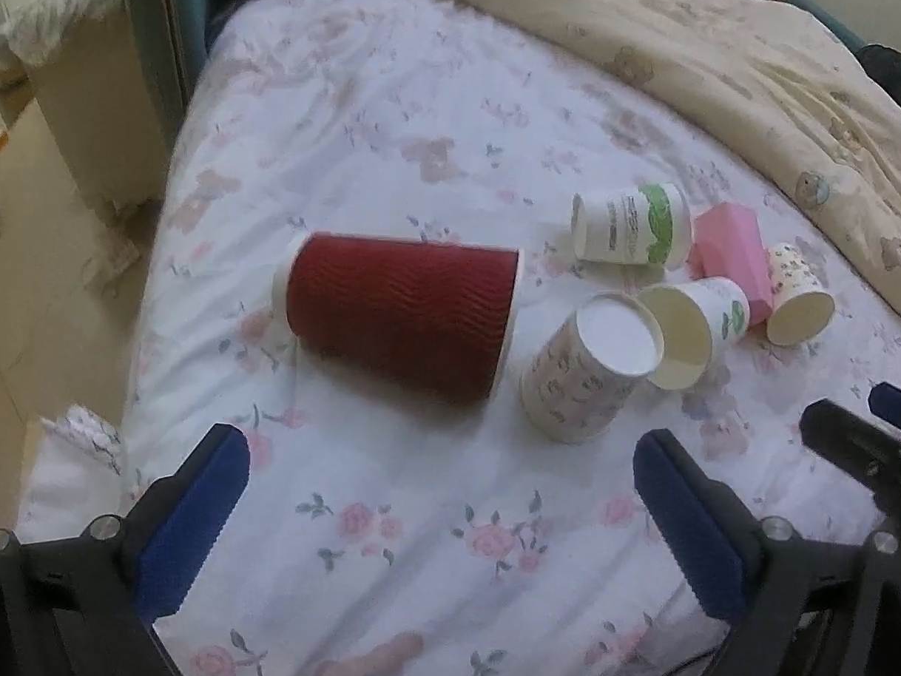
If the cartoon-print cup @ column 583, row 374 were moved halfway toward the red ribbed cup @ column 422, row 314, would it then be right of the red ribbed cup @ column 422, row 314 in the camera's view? yes
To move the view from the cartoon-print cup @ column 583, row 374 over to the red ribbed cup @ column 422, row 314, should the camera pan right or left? left
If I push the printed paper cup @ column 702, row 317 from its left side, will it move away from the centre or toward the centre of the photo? away from the centre
